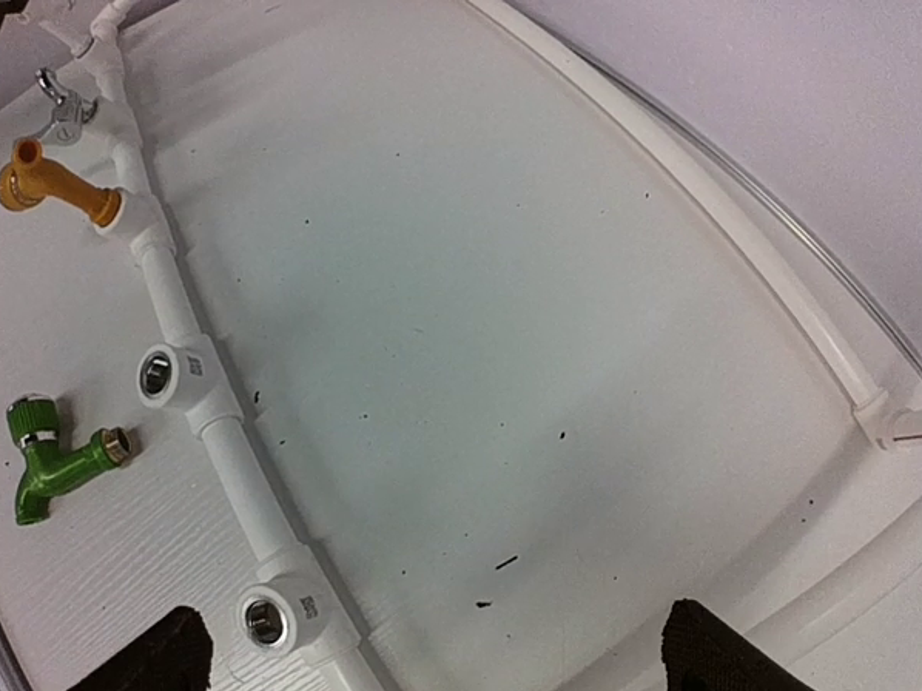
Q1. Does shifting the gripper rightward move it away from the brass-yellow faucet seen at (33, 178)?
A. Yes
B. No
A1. A.

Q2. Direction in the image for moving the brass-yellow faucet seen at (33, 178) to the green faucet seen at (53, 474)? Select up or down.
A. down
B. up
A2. A.

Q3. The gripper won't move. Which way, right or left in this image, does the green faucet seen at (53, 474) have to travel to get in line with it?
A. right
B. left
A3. A.

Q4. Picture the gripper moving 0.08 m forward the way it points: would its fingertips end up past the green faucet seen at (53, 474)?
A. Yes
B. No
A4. B.

